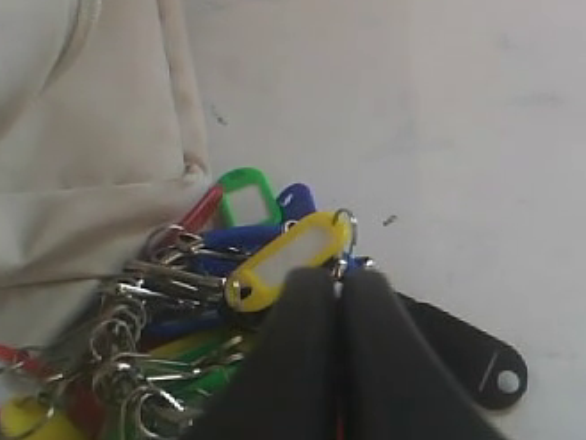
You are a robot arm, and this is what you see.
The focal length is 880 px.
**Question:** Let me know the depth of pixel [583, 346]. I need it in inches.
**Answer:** Pixel [583, 346] sits about 12.2 in away.

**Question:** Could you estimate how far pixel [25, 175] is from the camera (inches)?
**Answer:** It's about 12.8 in away.

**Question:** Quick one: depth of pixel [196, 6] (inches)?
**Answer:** 19.3 in.

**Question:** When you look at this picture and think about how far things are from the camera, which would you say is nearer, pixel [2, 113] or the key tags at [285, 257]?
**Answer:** Pixel [2, 113], by the look of it.

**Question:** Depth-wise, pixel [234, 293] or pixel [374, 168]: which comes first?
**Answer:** It's pixel [234, 293].

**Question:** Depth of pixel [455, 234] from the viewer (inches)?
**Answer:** Its depth is about 13.8 in.

